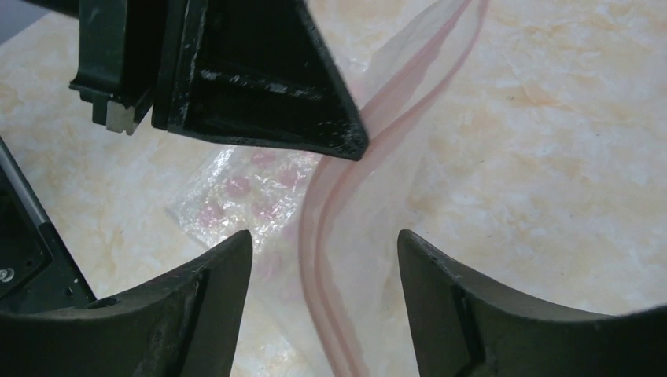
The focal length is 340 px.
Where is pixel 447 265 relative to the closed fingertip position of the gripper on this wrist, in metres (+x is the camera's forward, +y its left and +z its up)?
(-0.047, -0.038, -0.002)

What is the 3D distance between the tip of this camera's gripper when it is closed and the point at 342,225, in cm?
17.5

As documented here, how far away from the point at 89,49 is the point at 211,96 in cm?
3.8

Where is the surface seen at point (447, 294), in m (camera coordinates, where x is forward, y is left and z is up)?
(0.087, -0.029, -0.027)

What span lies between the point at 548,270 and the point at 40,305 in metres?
0.47

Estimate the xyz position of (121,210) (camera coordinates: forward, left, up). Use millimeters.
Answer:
(355, 224, -20)

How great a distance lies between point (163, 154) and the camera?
374mm

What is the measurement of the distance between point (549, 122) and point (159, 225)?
1.333 ft

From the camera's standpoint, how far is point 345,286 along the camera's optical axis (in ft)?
0.99

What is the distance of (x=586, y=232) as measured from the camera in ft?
0.97

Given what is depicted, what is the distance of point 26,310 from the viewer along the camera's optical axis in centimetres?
32.2

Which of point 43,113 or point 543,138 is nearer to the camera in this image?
point 543,138

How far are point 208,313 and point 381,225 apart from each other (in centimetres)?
23.8

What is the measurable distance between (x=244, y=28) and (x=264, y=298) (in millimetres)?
249

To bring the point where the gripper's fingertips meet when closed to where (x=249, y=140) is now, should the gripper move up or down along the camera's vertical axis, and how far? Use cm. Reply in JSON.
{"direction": "up", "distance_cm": 4.0}

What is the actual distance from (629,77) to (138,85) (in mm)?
444

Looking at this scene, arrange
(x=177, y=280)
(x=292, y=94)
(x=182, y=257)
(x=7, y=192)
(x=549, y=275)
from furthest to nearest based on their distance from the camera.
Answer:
(x=7, y=192)
(x=182, y=257)
(x=549, y=275)
(x=292, y=94)
(x=177, y=280)

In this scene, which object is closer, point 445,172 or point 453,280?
point 453,280

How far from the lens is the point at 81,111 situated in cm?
41.0

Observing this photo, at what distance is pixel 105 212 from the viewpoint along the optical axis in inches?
14.03

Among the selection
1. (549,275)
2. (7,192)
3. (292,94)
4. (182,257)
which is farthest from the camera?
(7,192)

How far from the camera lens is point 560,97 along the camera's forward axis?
1.130ft

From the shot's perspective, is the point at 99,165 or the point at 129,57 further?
the point at 99,165

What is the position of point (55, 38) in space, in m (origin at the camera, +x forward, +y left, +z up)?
(0.462, 0.383, 0.210)

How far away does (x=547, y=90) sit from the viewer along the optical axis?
1.146 ft

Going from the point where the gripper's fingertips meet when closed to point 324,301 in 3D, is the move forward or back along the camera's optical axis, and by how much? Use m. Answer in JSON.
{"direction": "forward", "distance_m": 0.151}

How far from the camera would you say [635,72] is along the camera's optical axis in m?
0.34
